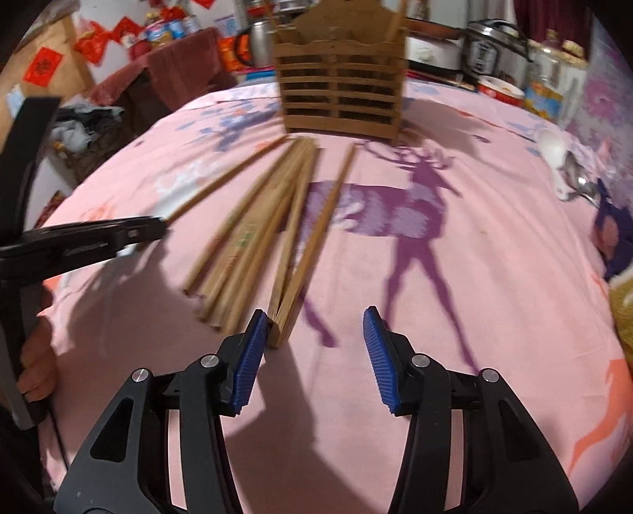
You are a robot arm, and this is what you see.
<question>which is nearer, the point at <334, 346> or the point at <358, 46></question>
<answer>The point at <334, 346> is nearer the lens.</answer>
<question>depth of the point at <430, 137>
(Unit: centimeters) A rough figure will do.</question>
<answer>Approximately 25 cm.</answer>
<question>Which one is farther, camera-wise: the point at <441, 225> or the point at <298, 78>?</question>
<answer>Farther: the point at <298, 78></answer>
